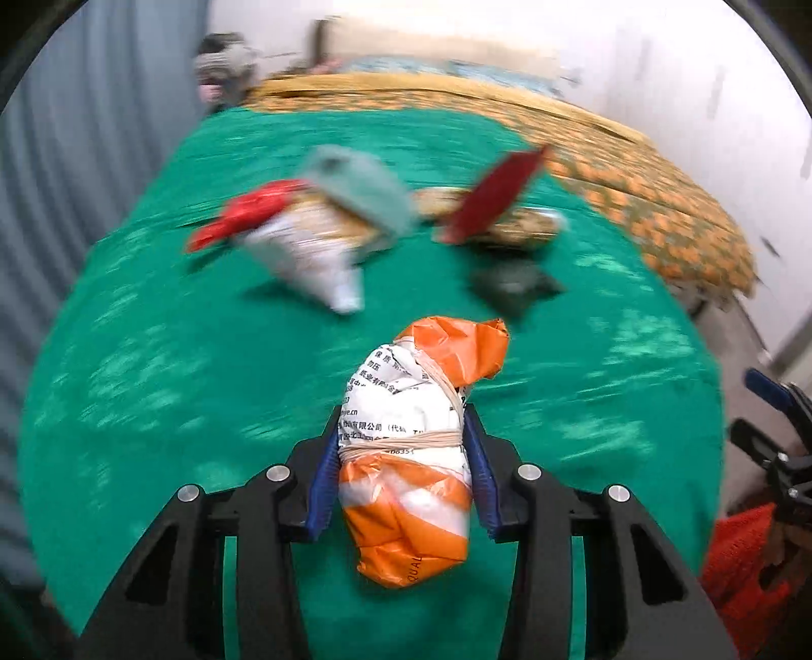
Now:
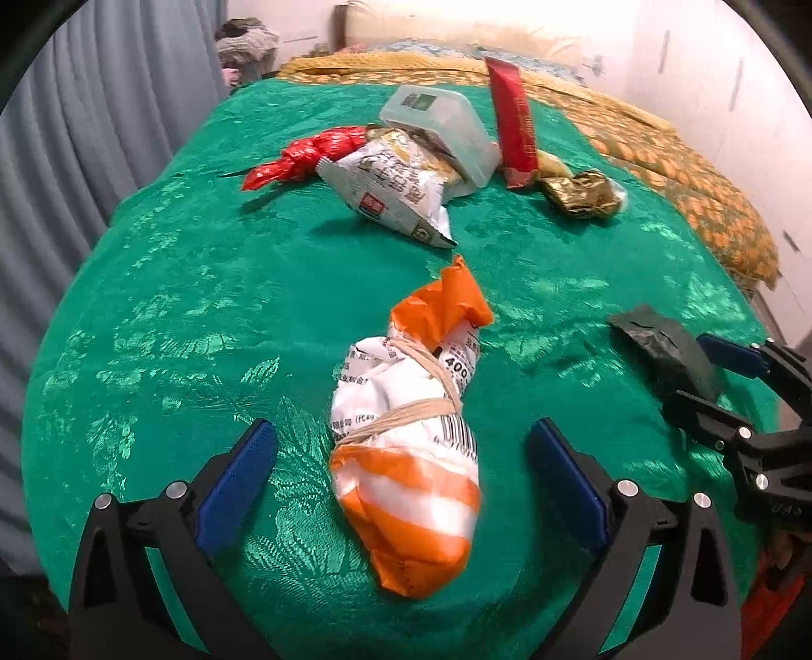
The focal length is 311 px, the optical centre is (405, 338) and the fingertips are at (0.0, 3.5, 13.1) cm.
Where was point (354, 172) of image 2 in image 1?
[266, 246]
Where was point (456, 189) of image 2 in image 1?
[375, 244]
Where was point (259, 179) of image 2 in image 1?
[199, 243]
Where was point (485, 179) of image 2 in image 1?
[410, 229]
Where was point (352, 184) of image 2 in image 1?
[265, 255]
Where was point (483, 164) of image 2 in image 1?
[403, 218]
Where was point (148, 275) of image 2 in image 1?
[110, 332]
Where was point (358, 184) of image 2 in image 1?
[269, 256]
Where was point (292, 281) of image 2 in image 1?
[220, 347]
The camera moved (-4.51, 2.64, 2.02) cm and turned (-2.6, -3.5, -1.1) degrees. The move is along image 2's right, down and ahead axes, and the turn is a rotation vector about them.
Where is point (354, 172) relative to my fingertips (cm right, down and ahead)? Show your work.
In image 1: (266, 246)
Lens distortion: too large to triangulate
Depth ≈ 15.9 cm
Right of the camera ≈ -2.9 cm
Down from the camera ≈ -9.6 cm
Offset = (right, down, depth) - fingertips = (-2.9, -9.6, 15.9) - (0.0, 3.5, 13.1) = (-2.9, -13.1, 2.8) cm
Between the fingers? no
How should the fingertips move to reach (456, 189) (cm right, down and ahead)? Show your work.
In image 1: (375, 244)
Lens distortion: too large to triangulate
Depth ≈ 20.1 cm
Right of the camera ≈ 3.6 cm
Down from the camera ≈ -10.6 cm
Offset = (right, down, depth) - fingertips = (3.6, -10.6, 20.1) - (0.0, 3.5, 13.1) = (3.6, -14.1, 7.0) cm
Between the fingers? no
